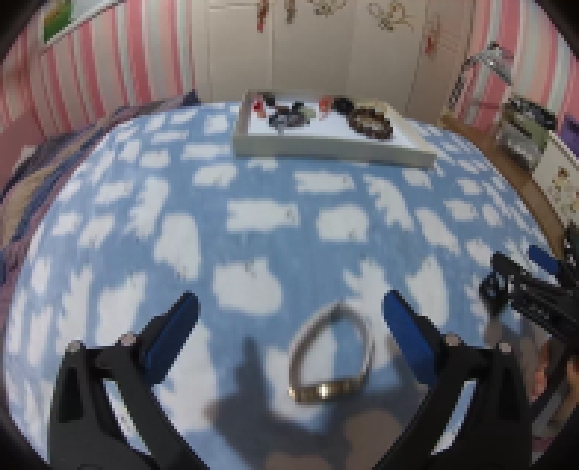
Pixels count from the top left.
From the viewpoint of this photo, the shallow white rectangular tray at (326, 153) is 303 mm away.
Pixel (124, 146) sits 317 mm from the camera.
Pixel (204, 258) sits 194 mm from the camera.
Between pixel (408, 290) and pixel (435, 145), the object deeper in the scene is pixel (435, 145).
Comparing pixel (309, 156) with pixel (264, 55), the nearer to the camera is pixel (309, 156).
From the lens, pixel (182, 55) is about 1134 mm away.
